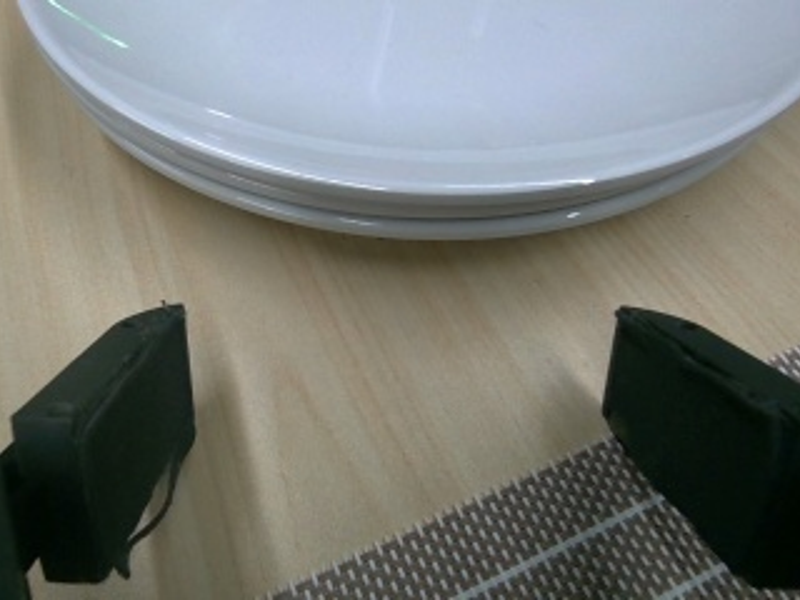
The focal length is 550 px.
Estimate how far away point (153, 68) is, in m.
0.132
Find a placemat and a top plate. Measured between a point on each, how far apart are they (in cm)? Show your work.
Placemat: pixel (573, 533), depth ≈ 9.1 cm
Top plate: pixel (428, 98), depth ≈ 13.7 cm
Offset in the image plane ≈ 9.2 cm
Depth offset = 13.7 - 9.1 = 4.6 cm
Straight-line distance = sqrt(offset in the image plane^2 + depth offset^2) = sqrt(9.2^2 + 4.6^2) = 10.3 cm
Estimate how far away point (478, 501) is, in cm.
9.4
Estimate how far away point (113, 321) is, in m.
0.112
